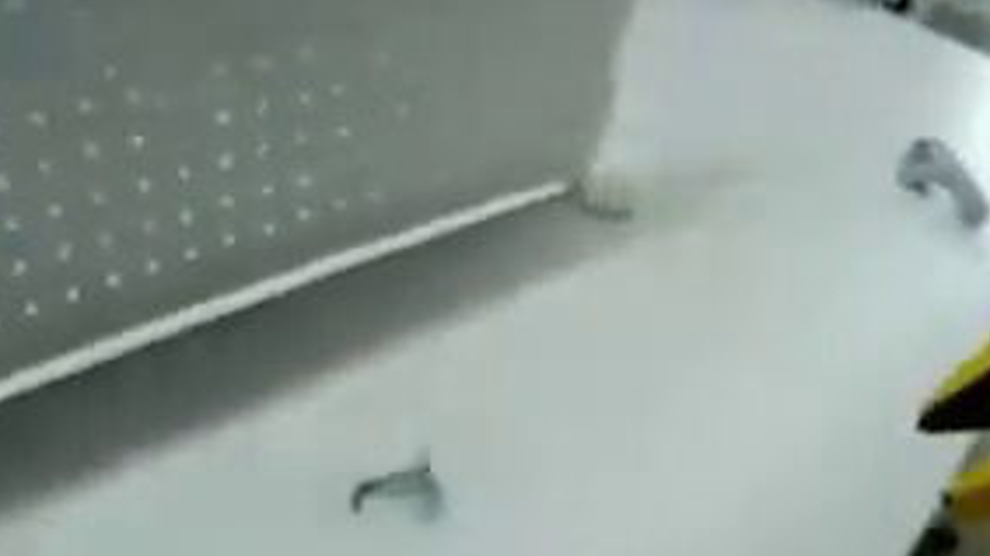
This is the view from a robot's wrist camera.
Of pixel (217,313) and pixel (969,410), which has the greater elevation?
pixel (969,410)
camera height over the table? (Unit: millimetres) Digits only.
293
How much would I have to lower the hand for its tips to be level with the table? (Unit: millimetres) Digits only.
183
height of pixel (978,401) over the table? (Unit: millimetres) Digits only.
177
